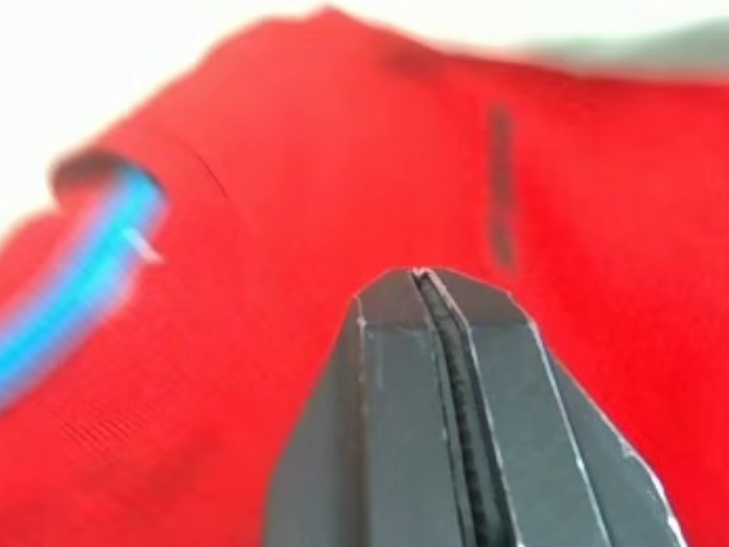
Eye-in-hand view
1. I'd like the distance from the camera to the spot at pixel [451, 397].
Approx. 0.070 metres.
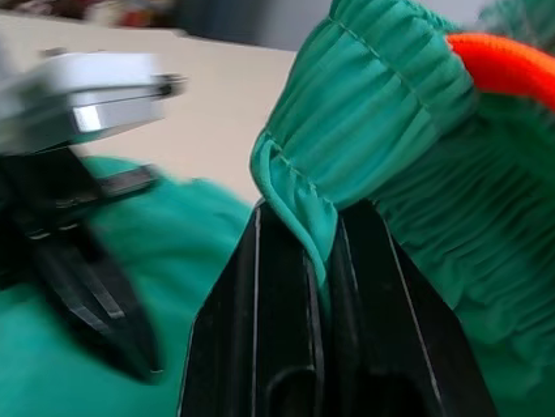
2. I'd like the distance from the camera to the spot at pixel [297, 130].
Approx. 0.078 metres.
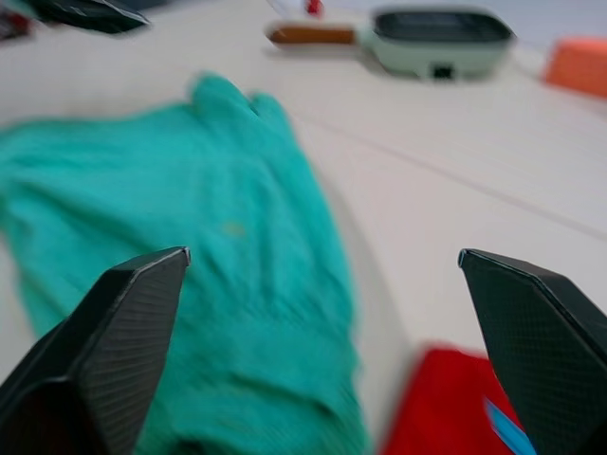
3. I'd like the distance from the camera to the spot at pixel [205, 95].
Approx. 0.362 metres.
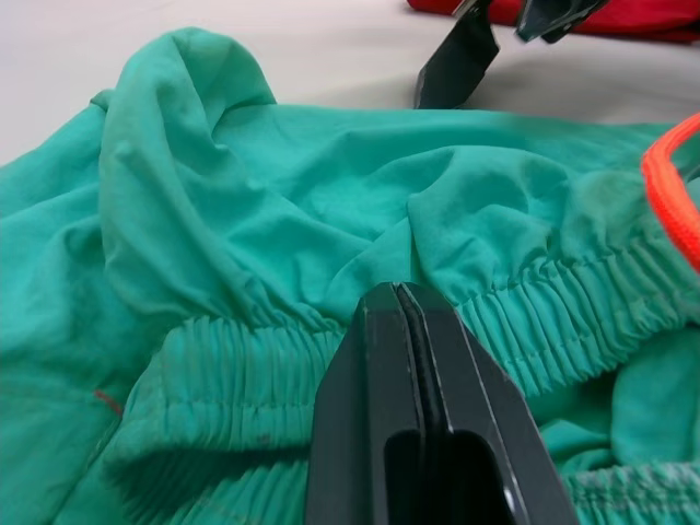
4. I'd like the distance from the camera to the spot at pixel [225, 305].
Approx. 0.094 metres.
